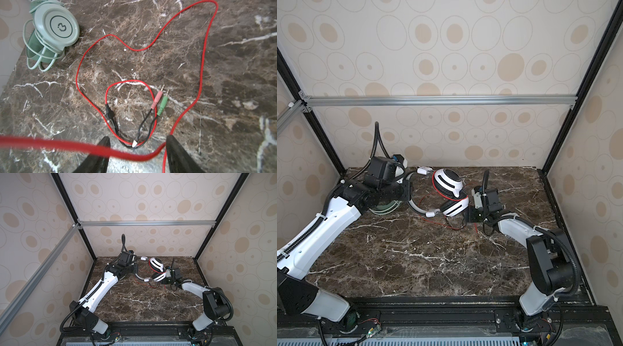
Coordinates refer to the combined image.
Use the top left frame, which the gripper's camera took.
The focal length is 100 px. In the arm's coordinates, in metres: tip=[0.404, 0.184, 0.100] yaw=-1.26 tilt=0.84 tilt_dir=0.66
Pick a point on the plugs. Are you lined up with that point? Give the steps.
Plugs: pixel (163, 103)
Going straight down, the gripper lands at: (154, 130)
Gap right in the picture ~ 0.020 m
Gap up in the picture ~ 0.043 m
Picture right, in the arm's axes = (cos(yaw), sin(yaw)) = (cos(-1.26), sin(-1.26)) = (0.306, -0.952)
Picture up, in the arm's axes = (-sin(yaw), cos(yaw)) = (0.952, 0.306)
Move = gap right * picture right + gap up * picture up = 0.020 * (0.306, -0.952) + 0.043 * (0.952, 0.306) = (0.047, -0.006) m
Target = tip + move = (0.404, 0.184) + (0.047, -0.006) = (0.451, 0.178) m
Distance to move = sqrt(0.047**2 + (-0.006)**2) = 0.047 m
Lined up (within 0.02 m)? 0.047 >= 0.02, so no
